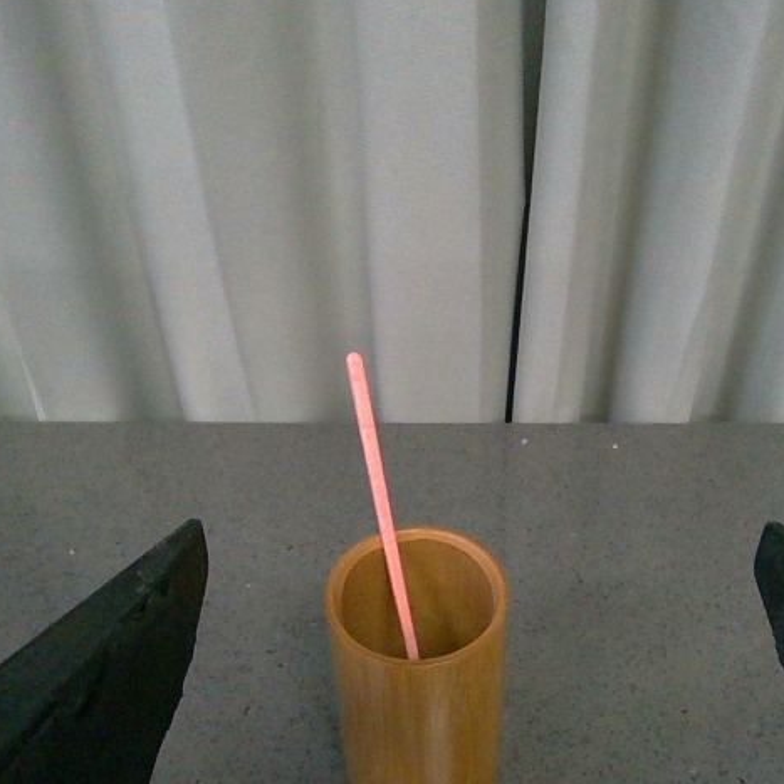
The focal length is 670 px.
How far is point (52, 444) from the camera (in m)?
0.61
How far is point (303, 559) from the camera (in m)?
0.48
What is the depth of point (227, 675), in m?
0.40
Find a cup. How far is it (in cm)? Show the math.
Location: (420, 721)
Opposite edges: (333, 655), (504, 655)
Apparent span = 504 - 333 = 171 px
Actual span ≈ 7.2 cm
Depth = focal length · actual span / apparent span = 670 · 7.2 / 171 = 28.2 cm
